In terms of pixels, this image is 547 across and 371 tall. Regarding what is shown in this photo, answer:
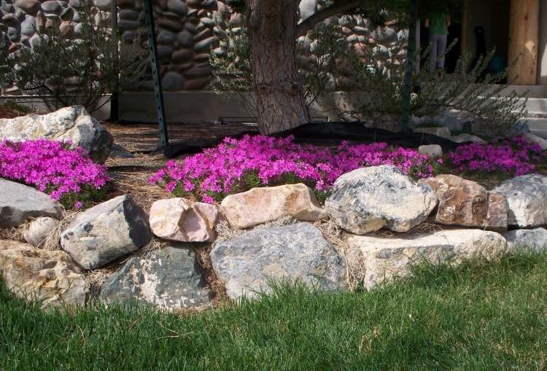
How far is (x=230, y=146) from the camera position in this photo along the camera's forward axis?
184 inches

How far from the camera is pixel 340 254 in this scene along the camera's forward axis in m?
3.64

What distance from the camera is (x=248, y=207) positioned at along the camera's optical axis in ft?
12.3

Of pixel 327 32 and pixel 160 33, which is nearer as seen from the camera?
pixel 327 32

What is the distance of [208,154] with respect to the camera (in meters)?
4.52

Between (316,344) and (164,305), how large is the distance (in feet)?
3.51

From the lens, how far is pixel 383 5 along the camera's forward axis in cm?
541

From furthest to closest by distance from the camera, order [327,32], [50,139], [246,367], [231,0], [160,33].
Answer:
[160,33] > [327,32] > [231,0] > [50,139] > [246,367]

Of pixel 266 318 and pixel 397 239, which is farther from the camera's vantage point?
pixel 397 239

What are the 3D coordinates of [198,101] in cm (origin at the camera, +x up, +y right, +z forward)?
(129, -117, 949)

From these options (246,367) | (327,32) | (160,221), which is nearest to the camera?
(246,367)

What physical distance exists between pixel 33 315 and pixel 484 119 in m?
5.17

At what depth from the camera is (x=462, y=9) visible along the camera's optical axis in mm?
5836

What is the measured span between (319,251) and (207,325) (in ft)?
2.96

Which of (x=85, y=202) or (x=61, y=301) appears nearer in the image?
(x=61, y=301)

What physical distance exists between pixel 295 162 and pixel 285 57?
1.52 m

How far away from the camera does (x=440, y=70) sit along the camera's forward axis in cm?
665

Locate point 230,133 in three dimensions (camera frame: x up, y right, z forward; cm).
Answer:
(67, -54, 782)

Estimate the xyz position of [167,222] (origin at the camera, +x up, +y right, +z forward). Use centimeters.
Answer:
(-21, -60, 350)

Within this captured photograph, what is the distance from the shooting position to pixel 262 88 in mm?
5457

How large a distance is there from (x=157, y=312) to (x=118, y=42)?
647 centimetres

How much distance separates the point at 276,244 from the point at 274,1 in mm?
2417

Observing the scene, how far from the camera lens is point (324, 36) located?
25.8 feet
